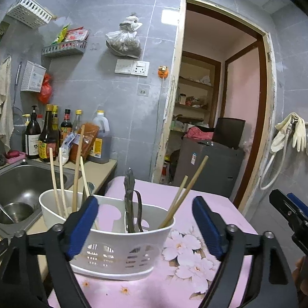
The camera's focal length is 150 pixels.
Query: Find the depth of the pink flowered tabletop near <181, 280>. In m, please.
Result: Around 0.183m.
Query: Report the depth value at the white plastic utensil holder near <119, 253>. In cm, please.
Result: I'd estimate 14.9cm.
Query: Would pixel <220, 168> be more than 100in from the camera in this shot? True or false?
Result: false
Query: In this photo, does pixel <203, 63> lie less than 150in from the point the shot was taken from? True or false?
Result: true
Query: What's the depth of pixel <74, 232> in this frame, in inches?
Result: Roughly 2.6in from the viewpoint.
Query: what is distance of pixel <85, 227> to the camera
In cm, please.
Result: It's roughly 7.9cm from the lens.
